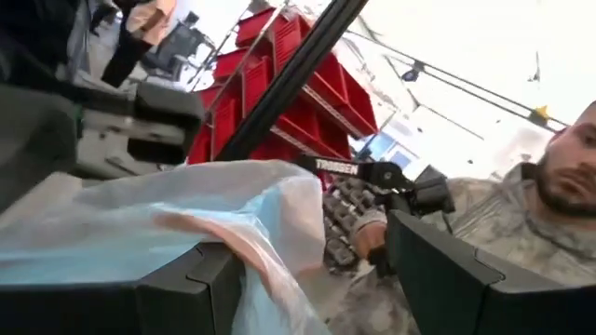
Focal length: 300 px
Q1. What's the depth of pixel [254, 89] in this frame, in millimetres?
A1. 1821

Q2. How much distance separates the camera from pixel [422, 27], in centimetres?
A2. 373.3

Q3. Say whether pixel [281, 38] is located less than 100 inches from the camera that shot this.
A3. Yes.

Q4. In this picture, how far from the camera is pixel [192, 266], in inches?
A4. 2.5

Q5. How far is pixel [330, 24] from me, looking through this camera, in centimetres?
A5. 42.3

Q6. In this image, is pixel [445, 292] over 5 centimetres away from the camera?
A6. Yes.

